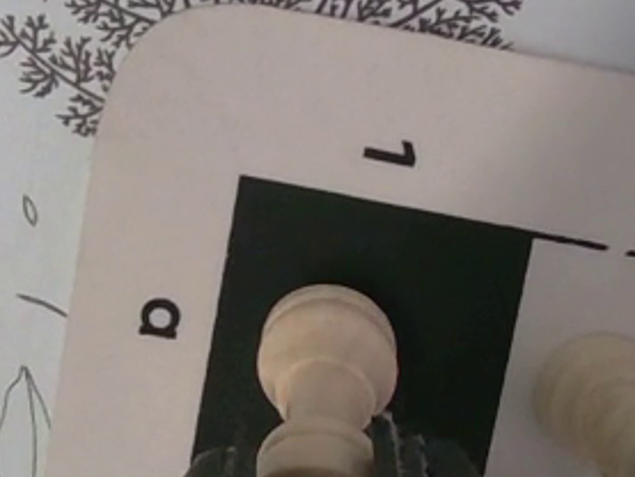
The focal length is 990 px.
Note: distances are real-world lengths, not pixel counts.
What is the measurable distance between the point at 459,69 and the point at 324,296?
3.2 centimetres

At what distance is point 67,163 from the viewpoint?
121 millimetres

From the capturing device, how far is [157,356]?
12.5cm

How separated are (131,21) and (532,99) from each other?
0.050m

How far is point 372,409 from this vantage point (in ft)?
0.368

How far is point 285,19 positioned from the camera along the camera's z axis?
118mm

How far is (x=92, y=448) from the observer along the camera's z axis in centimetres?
12.7

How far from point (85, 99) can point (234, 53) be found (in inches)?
0.76

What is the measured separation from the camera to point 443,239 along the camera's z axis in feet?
0.405

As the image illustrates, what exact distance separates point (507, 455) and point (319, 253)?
0.036m

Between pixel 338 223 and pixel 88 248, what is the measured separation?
0.102 ft

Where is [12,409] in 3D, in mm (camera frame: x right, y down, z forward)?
(-39, 21, 126)

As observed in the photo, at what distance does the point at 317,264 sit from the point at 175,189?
0.065 ft

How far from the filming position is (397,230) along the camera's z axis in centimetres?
12.3

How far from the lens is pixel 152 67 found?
118 mm

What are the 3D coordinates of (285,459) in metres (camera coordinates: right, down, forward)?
(-0.003, 0.020, 0.092)

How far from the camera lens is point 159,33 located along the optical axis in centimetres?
11.7

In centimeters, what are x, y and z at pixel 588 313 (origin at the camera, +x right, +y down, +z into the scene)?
(3.4, 0.9, 12.6)
